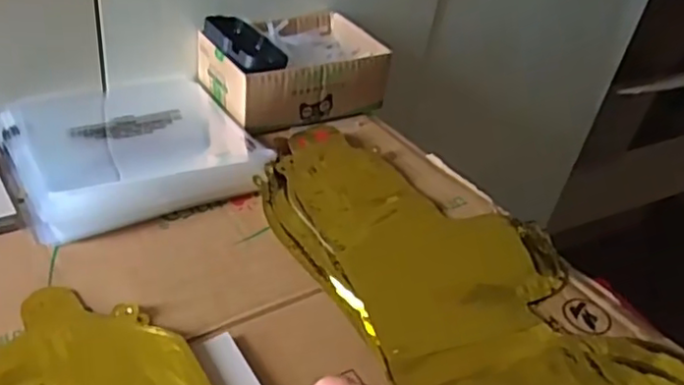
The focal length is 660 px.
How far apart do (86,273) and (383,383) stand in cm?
24.9

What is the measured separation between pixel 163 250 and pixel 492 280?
0.280 m

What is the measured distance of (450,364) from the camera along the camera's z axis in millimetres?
485

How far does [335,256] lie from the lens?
56.0 cm

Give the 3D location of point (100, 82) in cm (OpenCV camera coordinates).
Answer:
(-27.4, -12.5, 72.8)

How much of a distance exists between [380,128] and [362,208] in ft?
0.516

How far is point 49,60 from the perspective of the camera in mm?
702

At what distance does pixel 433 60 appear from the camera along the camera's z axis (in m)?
1.780

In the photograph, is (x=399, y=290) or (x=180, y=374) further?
(x=399, y=290)

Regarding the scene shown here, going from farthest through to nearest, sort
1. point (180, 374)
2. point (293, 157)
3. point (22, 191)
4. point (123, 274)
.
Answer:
point (293, 157) → point (22, 191) → point (123, 274) → point (180, 374)

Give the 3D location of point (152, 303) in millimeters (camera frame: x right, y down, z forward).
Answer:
(-145, 86, 490)

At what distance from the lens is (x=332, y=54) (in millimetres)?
806

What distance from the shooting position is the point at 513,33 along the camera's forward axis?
1702 mm

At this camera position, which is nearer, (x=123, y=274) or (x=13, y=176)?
(x=123, y=274)

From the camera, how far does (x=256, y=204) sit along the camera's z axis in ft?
2.021

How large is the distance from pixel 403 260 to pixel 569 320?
0.140 m

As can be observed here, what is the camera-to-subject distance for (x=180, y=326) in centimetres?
47.5

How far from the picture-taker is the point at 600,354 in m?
0.518

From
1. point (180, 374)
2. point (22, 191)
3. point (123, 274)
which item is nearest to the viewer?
point (180, 374)

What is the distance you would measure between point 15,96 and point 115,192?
0.712 feet

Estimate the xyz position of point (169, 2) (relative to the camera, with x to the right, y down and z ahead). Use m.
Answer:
(-0.215, -0.237, 0.812)

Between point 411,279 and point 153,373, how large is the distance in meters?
0.229

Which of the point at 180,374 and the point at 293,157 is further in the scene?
the point at 293,157
